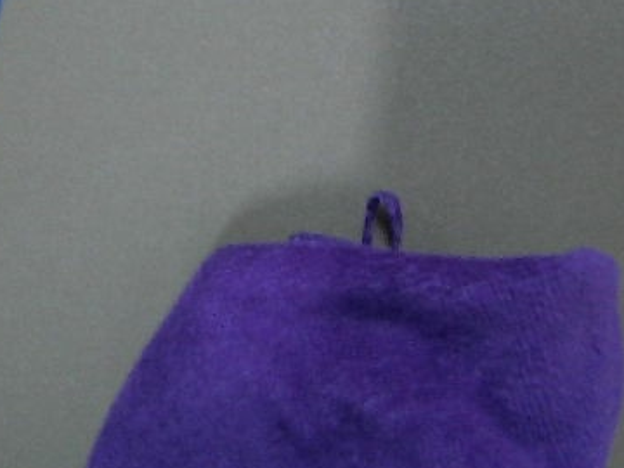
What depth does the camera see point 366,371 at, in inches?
5.8
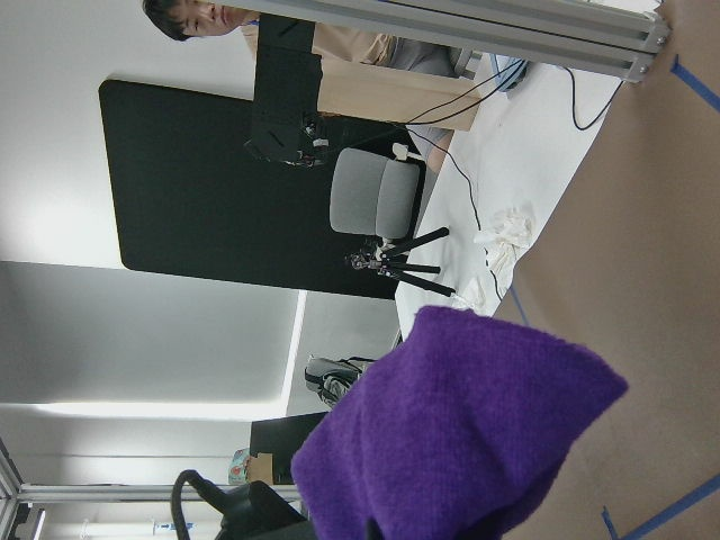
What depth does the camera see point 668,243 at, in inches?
21.4
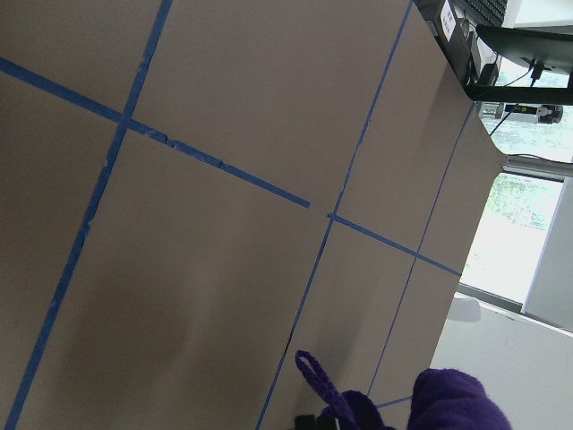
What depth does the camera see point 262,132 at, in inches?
21.1
